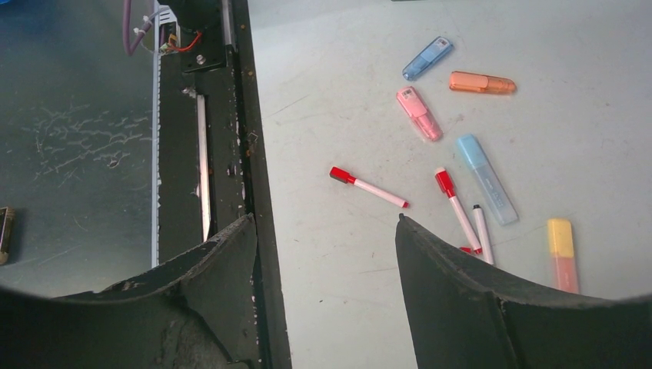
To shift the view from the red-capped marker at column 444, row 181 toward the pink marker at column 340, row 174, should the camera pan left or right? Format: JSON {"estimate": "left"}
Looking at a see-through print of this image from behind, is the pink marker at column 340, row 174 to the right or left of the red-capped marker at column 444, row 181? Format: JSON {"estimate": "right"}
